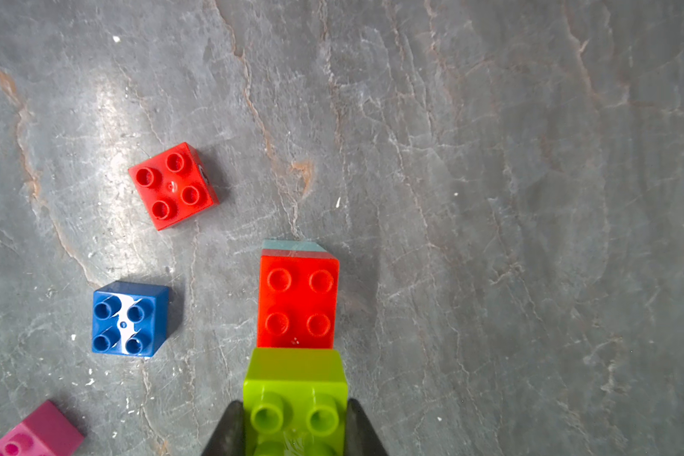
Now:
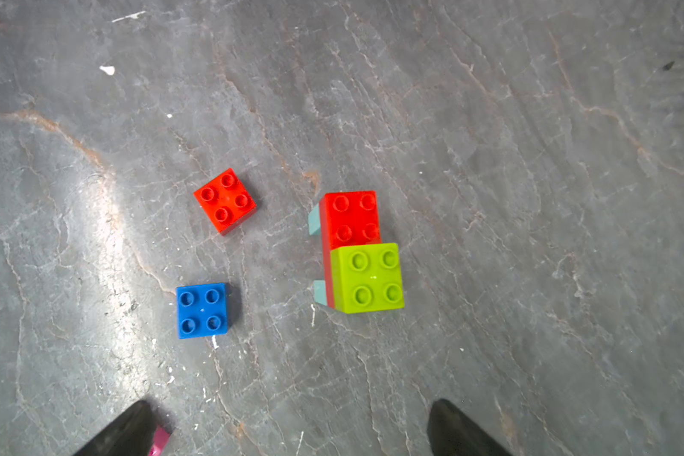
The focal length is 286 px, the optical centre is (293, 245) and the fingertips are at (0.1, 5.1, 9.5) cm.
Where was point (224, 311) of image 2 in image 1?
[151, 330]
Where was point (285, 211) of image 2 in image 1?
[258, 212]
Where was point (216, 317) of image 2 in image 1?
[138, 338]
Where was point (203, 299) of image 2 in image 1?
[124, 315]
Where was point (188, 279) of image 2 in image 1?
[119, 274]
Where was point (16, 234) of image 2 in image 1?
out of view
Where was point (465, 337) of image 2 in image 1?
[448, 407]
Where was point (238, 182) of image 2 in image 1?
[191, 167]
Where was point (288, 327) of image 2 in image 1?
[237, 354]
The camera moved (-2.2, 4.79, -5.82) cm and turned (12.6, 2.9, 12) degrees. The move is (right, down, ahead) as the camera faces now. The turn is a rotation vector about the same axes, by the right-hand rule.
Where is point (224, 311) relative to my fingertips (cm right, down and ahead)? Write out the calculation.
In image 1: (151, 330)
Lens distortion: small
Corrected for the turn = (151, 330) rotated by (-12.6, -2.9, -12) degrees = (146, 443)
Shift in y = 443 - 311 = 132 px
Pixels from centre = 443 - 245 = 198 px
Depth = (focal length · move down - pixels from centre · move ahead) / shift = (286 · 4.79 - 198 · (-5.82)) / 132 = (1369.94 - (-1152.36)) / 132 = 2522.3 / 132 = 19.1 cm
Right of the camera ≈ -4.6 cm
Down from the camera ≈ 4.1 cm
Offset = (right, down, depth) - fingertips = (-4.6, 4.1, 19.1) - (0.1, 5.1, 9.5) = (-4.7, -1.0, 9.6) cm
Between the fingers? no
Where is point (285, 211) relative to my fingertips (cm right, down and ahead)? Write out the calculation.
In image 1: (258, 212)
Lens distortion: small
Corrected for the turn = (258, 212) rotated by (-12.6, -2.9, -12) degrees = (244, 284)
Shift in y = 284 - 211 = 73 px
Pixels from centre = 284 - 245 = 39 px
Depth = (focal length · move down - pixels from centre · move ahead) / shift = (286 · 4.79 - 39 · (-5.82)) / 73 = (1369.94 - (-226.98)) / 73 = 1596.92 / 73 = 21.9 cm
Right of the camera ≈ -0.6 cm
Down from the camera ≈ -2.4 cm
Offset = (right, down, depth) - fingertips = (-0.6, -2.4, 21.9) - (0.1, 5.1, 9.5) = (-0.7, -7.5, 12.4) cm
Between the fingers? no
